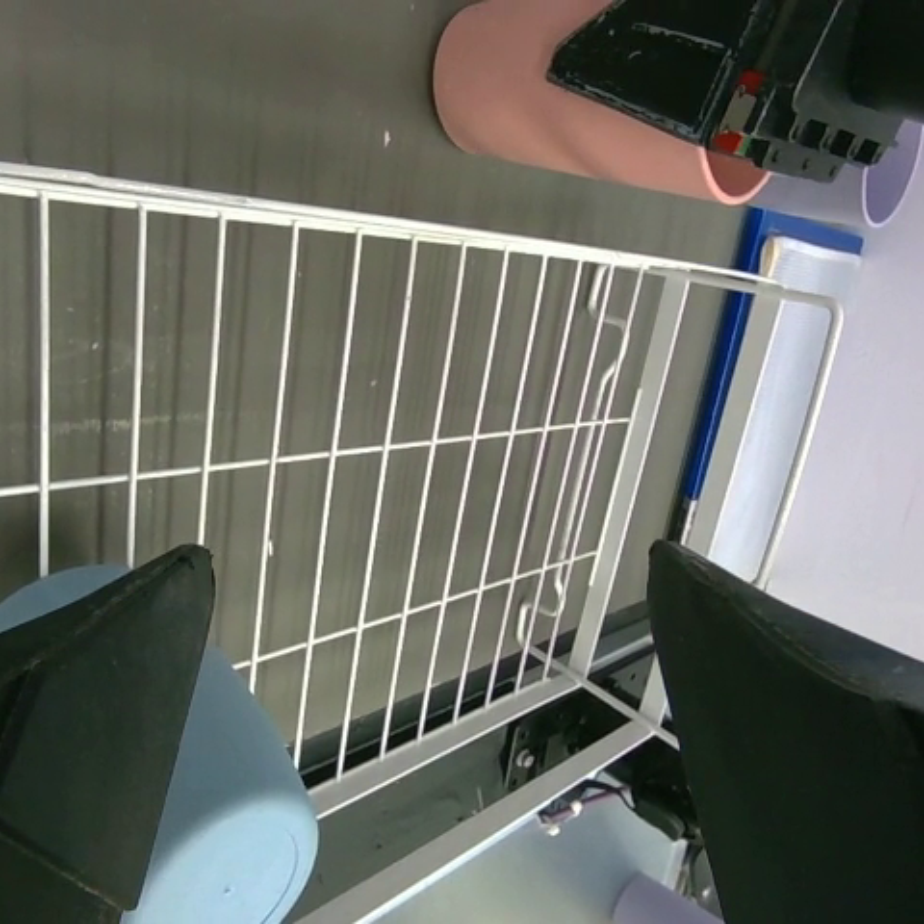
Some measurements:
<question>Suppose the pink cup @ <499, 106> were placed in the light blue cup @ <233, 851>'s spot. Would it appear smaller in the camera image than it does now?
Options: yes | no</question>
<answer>no</answer>
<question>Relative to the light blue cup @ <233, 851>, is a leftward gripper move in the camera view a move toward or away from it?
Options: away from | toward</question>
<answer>toward</answer>
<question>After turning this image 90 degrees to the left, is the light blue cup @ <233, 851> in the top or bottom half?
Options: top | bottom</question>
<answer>bottom</answer>
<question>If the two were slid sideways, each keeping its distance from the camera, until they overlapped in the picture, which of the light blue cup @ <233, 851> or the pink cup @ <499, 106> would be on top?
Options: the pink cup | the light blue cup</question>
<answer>the light blue cup</answer>
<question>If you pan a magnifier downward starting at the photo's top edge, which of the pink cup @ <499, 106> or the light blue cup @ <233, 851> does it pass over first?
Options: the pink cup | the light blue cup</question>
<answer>the pink cup</answer>
